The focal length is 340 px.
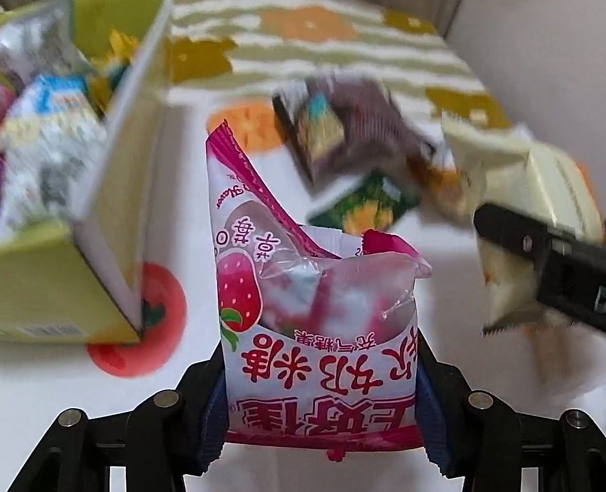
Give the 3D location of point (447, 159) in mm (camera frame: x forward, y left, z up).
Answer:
(241, -109, 66)

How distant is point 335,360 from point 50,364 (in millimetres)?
205

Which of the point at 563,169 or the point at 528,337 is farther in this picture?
the point at 528,337

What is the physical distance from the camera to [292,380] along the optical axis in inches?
3.58

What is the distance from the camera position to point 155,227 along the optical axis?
0.243 metres

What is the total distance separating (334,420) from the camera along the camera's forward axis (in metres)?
0.093

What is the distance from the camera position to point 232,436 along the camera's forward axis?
0.316 ft

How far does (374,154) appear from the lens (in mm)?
269

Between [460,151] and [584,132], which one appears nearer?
[460,151]

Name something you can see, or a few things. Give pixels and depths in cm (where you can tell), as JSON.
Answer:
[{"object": "pink strawberry candy bag", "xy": [317, 307], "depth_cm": 9.0}, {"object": "green box", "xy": [28, 296]}]

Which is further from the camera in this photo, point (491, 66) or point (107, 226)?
point (491, 66)

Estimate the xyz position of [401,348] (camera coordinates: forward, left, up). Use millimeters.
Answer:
(91, -27, -29)

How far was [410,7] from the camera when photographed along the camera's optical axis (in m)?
1.111

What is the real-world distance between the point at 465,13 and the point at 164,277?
1394 mm

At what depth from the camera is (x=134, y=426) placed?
65 millimetres

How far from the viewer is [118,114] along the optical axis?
13.7 centimetres

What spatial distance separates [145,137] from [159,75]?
0.194 feet

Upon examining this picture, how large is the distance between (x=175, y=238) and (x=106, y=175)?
0.116 metres
